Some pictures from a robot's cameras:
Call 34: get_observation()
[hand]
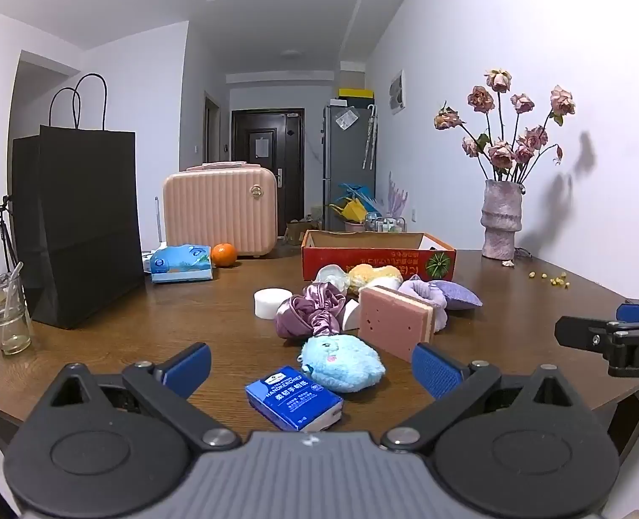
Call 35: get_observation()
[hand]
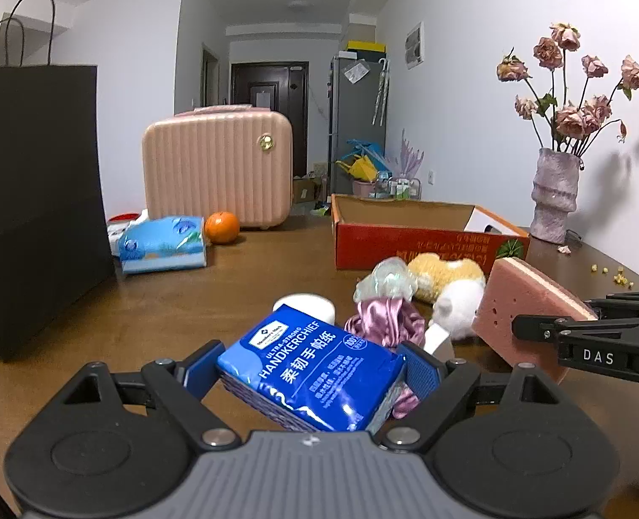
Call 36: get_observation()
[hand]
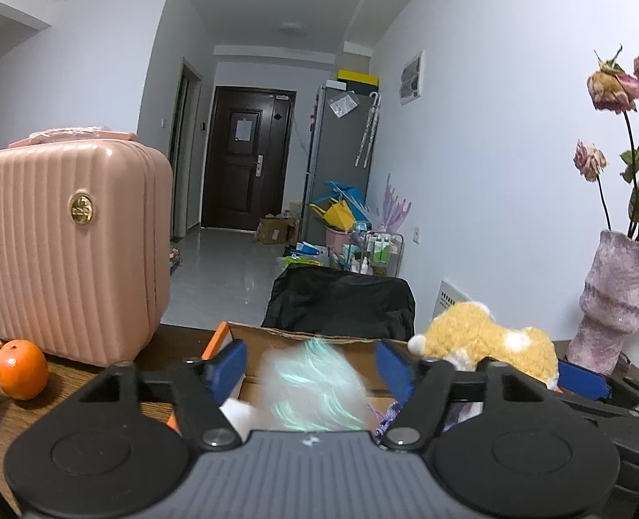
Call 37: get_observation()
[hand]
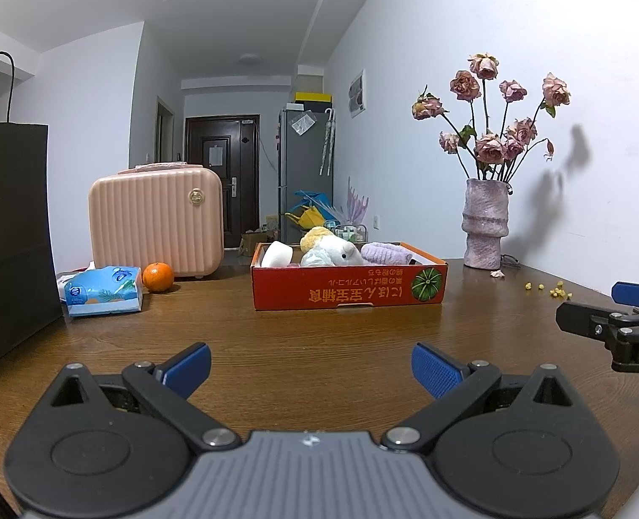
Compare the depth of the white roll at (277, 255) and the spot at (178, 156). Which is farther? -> From the camera's viewpoint, the farther of the white roll at (277, 255) and the spot at (178, 156) is the spot at (178, 156).
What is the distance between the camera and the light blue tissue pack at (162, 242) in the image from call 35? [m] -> From the lens, the light blue tissue pack at (162, 242) in the image from call 35 is about 0.425 metres away.
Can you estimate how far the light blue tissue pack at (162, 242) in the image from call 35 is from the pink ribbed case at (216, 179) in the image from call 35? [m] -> The actual distance between the pink ribbed case at (216, 179) in the image from call 35 and the light blue tissue pack at (162, 242) in the image from call 35 is close to 0.205 metres.
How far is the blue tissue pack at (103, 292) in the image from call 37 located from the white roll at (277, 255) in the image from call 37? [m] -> The distance separating the blue tissue pack at (103, 292) in the image from call 37 and the white roll at (277, 255) in the image from call 37 is roughly 0.303 metres.
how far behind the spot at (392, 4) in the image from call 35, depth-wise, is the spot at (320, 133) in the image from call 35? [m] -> Relative to the spot at (392, 4) in the image from call 35, the spot at (320, 133) in the image from call 35 is further back by 2.350 metres.
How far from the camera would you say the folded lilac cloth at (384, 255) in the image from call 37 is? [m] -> Relative to the camera, the folded lilac cloth at (384, 255) in the image from call 37 sits at a depth of 0.550 metres.
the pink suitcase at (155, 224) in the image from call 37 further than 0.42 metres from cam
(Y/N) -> Y
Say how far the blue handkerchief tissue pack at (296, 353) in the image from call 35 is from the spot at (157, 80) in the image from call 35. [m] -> From the blue handkerchief tissue pack at (296, 353) in the image from call 35 to the spot at (157, 80) in the image from call 35 it is 3.038 metres.
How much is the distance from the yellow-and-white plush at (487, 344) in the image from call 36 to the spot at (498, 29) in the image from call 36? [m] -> A straight line from the yellow-and-white plush at (487, 344) in the image from call 36 to the spot at (498, 29) in the image from call 36 would be 1.425 metres long.
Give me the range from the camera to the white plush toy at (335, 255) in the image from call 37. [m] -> From the look of it, the white plush toy at (335, 255) in the image from call 37 is 0.530 metres from the camera.
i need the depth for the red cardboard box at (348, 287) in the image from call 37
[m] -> From the look of it, the red cardboard box at (348, 287) in the image from call 37 is 0.501 metres from the camera.
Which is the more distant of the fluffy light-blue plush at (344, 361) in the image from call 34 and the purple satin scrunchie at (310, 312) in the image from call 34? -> Checking the fluffy light-blue plush at (344, 361) in the image from call 34 against the purple satin scrunchie at (310, 312) in the image from call 34, the farther from the camera turns out to be the purple satin scrunchie.
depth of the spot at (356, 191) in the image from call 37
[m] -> The distance from the camera to the spot at (356, 191) in the image from call 37 is 2.586 metres.
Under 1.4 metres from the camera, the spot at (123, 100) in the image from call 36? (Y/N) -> N
